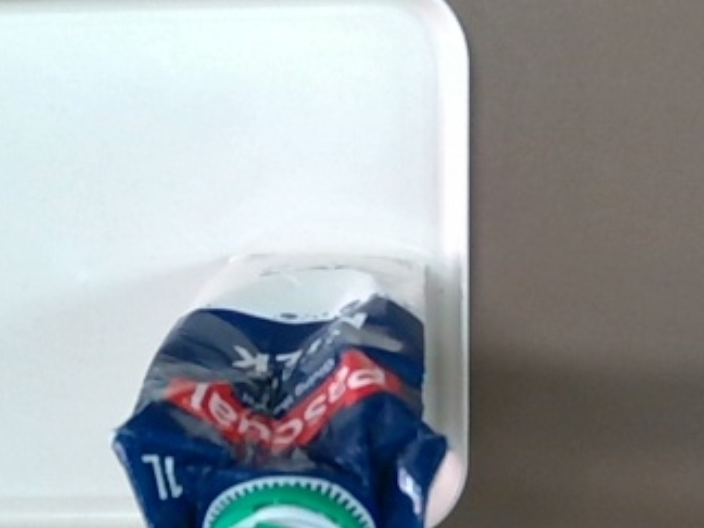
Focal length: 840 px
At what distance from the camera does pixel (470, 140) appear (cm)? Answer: The depth is 32.8 cm.
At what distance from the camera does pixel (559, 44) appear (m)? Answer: Estimated at 0.324 m.
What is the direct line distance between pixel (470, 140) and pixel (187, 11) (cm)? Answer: ~11.8 cm
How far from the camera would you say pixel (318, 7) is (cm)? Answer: The depth is 32.5 cm.
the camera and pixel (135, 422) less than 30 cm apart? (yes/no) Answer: Yes.
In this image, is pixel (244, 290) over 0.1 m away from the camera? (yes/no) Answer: Yes.
